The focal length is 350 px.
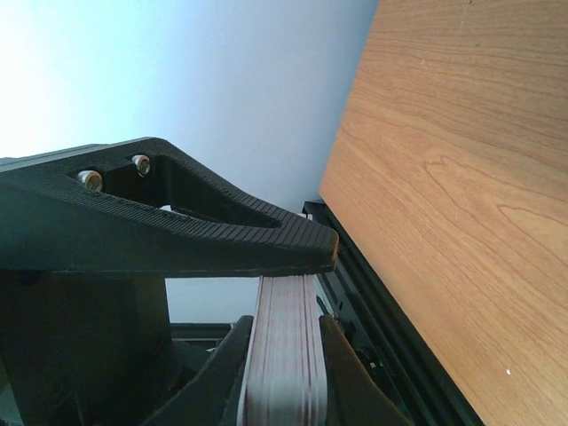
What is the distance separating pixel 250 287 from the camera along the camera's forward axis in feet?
2.164

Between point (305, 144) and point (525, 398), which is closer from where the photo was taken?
point (525, 398)

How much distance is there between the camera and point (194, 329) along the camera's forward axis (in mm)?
662

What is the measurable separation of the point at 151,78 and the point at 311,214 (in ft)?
0.966

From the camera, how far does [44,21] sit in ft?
1.289

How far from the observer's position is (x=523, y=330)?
0.201 m

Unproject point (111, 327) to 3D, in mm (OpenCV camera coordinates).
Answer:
(-58, 39, 116)

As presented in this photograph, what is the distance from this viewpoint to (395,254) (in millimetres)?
323

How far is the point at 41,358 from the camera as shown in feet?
0.292

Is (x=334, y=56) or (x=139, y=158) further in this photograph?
(x=334, y=56)

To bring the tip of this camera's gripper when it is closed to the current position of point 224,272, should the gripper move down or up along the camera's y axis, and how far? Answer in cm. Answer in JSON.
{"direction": "up", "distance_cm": 2.0}

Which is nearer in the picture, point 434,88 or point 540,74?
point 540,74

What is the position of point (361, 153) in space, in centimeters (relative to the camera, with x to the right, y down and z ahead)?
(9.0, -6.9, 40.4)

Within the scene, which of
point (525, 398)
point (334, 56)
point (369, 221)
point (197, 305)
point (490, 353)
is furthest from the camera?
point (197, 305)

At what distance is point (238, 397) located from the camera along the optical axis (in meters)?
0.055

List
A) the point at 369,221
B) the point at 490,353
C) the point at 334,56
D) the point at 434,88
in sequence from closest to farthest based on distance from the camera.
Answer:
the point at 490,353 < the point at 434,88 < the point at 369,221 < the point at 334,56

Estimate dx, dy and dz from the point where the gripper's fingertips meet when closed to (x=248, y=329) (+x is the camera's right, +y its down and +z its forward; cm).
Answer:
(-0.9, -0.8, -1.8)

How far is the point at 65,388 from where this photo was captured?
97 mm

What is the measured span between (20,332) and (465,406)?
0.267m

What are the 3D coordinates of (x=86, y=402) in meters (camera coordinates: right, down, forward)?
(-0.060, 0.058, 0.105)

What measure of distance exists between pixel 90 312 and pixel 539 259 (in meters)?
0.225

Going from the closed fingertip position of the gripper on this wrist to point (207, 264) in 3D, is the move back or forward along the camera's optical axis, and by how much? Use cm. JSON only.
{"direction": "back", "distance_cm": 1.7}

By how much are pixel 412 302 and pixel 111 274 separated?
272mm

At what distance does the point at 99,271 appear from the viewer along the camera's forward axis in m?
0.074

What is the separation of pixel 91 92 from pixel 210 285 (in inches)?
14.53

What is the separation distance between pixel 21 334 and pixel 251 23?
1.446ft

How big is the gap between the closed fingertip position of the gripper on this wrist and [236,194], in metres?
0.043
